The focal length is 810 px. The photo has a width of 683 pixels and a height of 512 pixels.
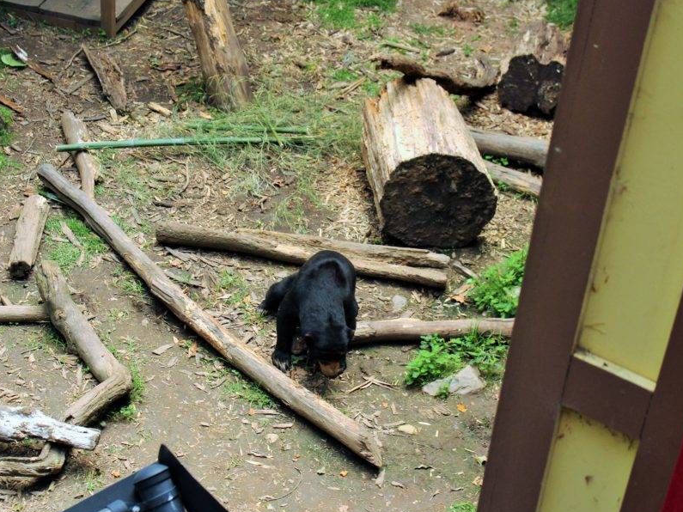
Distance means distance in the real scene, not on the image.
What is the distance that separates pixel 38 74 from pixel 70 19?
1036 mm

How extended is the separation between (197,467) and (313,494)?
2.43ft

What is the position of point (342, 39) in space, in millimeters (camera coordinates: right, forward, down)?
(8, 9397, -2507)

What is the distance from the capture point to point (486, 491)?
2449 mm

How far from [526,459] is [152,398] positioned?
141 inches

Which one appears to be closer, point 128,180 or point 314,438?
point 314,438

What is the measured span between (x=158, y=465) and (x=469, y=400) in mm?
3249

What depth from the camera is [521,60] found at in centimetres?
842

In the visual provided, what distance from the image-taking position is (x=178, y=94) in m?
8.34

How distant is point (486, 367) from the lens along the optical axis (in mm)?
5789

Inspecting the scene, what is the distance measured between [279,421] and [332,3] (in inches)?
249

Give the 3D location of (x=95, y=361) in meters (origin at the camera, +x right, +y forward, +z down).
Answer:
(-1.64, 5.32, 0.70)

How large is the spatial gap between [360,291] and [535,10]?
5.50 m

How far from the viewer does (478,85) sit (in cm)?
818

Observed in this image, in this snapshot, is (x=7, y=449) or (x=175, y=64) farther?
(x=175, y=64)

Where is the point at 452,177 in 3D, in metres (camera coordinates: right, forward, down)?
(0.88, 6.51, -0.63)

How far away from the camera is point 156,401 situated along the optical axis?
17.6 feet

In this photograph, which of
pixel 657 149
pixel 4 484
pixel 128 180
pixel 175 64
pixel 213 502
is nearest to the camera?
pixel 657 149

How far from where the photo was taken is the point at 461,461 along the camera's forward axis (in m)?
5.15

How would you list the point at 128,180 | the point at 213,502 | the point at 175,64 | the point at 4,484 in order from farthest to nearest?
the point at 175,64 > the point at 128,180 > the point at 4,484 > the point at 213,502

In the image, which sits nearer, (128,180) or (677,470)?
(677,470)

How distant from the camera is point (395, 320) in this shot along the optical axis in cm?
603

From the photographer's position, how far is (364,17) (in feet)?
32.3
